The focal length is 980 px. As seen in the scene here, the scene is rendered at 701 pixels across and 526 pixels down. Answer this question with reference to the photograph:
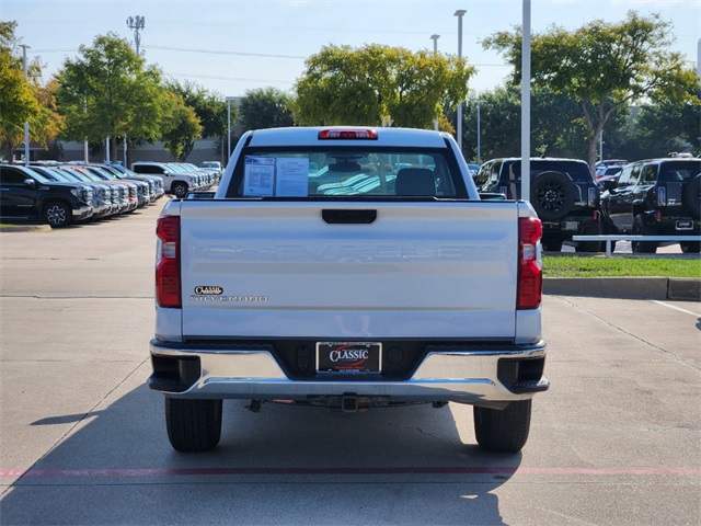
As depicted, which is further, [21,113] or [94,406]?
[21,113]

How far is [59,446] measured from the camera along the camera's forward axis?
20.4 feet

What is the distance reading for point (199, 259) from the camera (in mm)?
5102

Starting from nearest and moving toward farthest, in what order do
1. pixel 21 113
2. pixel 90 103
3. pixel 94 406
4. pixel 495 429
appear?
1. pixel 495 429
2. pixel 94 406
3. pixel 21 113
4. pixel 90 103

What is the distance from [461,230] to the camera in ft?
16.7

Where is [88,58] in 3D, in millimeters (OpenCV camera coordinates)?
(-12448, -9693, 46406)

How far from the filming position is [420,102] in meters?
40.6

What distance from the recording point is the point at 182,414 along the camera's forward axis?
19.2 ft

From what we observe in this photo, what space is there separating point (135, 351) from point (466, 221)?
17.3 ft

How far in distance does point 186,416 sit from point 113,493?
0.73m

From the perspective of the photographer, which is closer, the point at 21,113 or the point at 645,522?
the point at 645,522

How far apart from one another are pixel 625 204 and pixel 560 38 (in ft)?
55.1

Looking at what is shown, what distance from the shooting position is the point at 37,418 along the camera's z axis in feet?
22.8

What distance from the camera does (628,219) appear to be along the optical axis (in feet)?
66.1

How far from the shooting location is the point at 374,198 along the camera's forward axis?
5.26m

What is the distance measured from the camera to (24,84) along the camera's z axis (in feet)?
90.7

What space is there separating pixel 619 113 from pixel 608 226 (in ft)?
177

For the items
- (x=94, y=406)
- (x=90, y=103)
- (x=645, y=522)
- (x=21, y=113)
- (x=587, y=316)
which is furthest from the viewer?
(x=90, y=103)

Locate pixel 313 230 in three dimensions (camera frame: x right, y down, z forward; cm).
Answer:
(-19, -17, 510)

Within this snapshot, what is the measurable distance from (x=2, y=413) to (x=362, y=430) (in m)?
2.61

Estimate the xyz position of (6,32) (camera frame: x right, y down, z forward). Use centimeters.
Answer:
(-1128, -755, 3203)

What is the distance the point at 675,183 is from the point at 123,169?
1093 inches

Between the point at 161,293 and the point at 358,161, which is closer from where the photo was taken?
the point at 161,293
